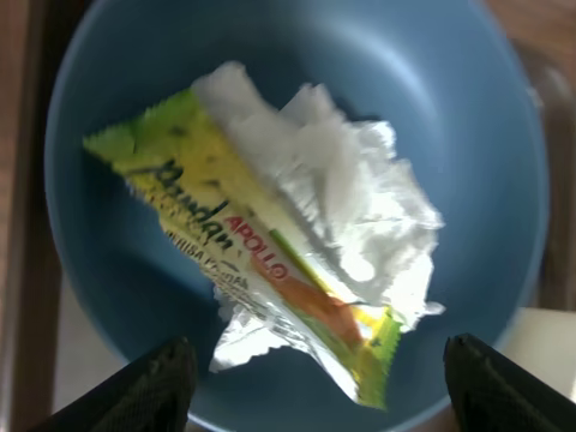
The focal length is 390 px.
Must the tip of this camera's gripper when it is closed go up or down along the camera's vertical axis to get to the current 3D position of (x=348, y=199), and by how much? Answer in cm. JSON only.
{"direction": "up", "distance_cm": 4.0}

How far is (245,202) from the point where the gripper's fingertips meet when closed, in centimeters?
6.7

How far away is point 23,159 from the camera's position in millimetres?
156

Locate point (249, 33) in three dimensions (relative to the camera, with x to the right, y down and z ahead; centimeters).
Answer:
(-1.6, -7.8, 16.7)

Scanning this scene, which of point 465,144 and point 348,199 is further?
point 465,144

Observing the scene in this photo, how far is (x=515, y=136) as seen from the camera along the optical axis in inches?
6.91

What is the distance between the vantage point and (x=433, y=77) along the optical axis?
181 mm

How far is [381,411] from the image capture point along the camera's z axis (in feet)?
0.514

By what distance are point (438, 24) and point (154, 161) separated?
13.3cm

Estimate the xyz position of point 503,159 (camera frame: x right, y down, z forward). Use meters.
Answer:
(0.103, -0.027, 0.179)

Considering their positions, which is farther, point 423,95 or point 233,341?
point 423,95

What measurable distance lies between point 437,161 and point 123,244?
14.9 centimetres

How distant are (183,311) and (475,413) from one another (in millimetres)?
125

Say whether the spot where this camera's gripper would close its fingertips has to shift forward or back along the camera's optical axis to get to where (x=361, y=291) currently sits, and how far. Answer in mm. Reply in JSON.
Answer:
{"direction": "forward", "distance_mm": 59}

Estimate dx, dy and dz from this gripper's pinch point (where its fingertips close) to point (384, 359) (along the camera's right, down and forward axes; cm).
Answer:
(3.2, 2.3, 5.7)

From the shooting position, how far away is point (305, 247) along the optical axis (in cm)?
14.9

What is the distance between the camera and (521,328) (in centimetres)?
17.9

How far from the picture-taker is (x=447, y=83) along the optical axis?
0.181 meters

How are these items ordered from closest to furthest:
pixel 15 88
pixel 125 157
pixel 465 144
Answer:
pixel 125 157 < pixel 15 88 < pixel 465 144

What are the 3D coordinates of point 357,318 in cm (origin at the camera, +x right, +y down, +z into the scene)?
(2.8, 4.1, 15.3)

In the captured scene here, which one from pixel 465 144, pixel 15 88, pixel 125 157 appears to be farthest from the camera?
pixel 465 144

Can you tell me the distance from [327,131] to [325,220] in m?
0.034

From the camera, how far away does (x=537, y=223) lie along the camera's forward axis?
0.557ft

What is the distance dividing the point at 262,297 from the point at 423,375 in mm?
79

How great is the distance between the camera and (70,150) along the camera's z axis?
12.4 cm

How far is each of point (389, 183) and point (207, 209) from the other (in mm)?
72
